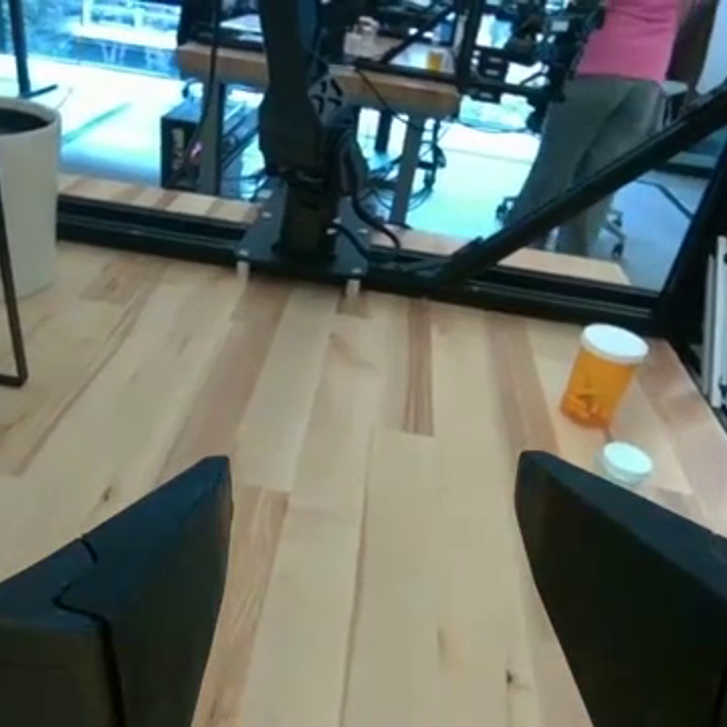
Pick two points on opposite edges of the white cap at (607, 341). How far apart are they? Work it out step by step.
Real size ≈ 4.5 cm
Edge pixels: (581, 335), (646, 352)
Apparent size = √((646 − 581)² + (352 − 335)²) = 67 px
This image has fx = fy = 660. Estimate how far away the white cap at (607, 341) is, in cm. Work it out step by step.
Depth = focal length × real size ÷ apparent size = 660 × 4.5 ÷ 67 = 44.3 cm
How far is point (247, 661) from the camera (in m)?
0.299
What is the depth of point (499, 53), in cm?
186.4
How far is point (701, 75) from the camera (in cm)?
317.8
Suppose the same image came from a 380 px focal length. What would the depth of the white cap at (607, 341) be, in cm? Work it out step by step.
Depth = focal length × real size ÷ apparent size = 380 × 4.5 ÷ 67 = 25.5 cm
